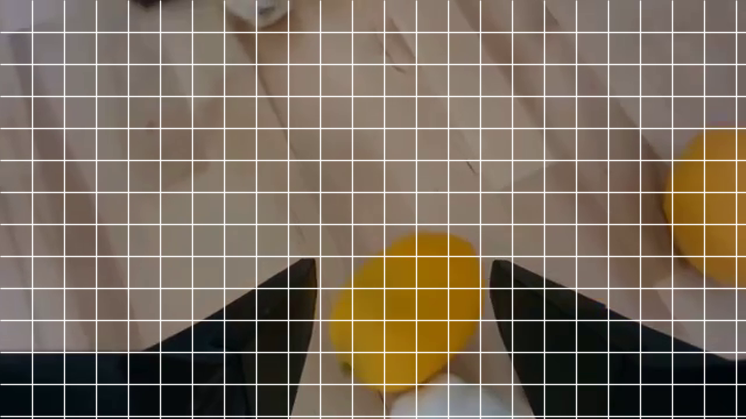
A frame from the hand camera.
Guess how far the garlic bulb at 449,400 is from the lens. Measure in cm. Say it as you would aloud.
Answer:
Fifteen centimetres
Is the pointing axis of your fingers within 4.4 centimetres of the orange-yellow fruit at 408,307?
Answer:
Yes
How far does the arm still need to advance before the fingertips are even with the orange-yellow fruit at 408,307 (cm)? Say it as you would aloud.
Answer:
Three centimetres
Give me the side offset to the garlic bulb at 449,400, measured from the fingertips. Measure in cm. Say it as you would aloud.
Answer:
Right: two centimetres
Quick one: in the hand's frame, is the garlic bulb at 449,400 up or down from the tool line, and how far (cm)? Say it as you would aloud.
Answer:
Down: seven centimetres
